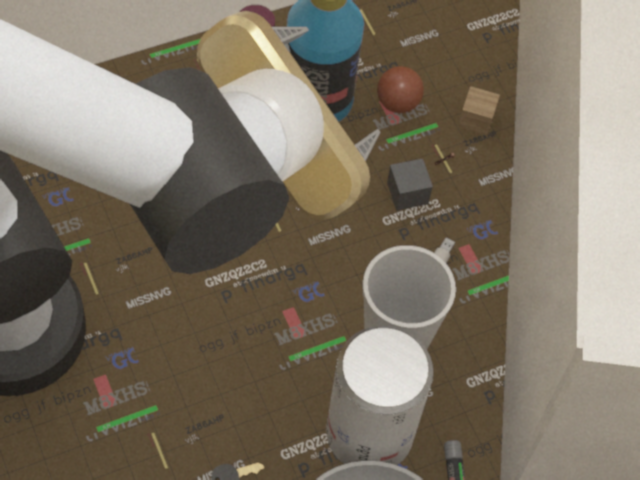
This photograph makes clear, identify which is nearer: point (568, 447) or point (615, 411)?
point (615, 411)

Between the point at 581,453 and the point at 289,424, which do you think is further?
the point at 289,424

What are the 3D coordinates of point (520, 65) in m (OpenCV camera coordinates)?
(0.175, -0.152, 1.221)

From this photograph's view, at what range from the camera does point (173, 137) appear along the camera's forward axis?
31.07 inches

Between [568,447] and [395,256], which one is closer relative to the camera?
[568,447]

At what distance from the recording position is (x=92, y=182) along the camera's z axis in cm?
78.3

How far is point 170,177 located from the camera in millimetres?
793

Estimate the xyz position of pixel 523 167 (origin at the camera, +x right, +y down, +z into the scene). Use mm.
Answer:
(164, -58, 1126)

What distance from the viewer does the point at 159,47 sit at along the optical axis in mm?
1227

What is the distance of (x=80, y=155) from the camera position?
75.9 centimetres

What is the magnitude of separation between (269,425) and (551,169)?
0.286 meters

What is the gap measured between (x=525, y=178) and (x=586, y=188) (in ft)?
0.783

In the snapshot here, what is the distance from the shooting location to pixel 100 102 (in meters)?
0.755

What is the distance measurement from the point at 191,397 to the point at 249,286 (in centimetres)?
10.5

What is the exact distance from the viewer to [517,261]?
1096 mm

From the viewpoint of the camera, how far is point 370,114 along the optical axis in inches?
47.45

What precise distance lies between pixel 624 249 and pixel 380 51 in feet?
1.465

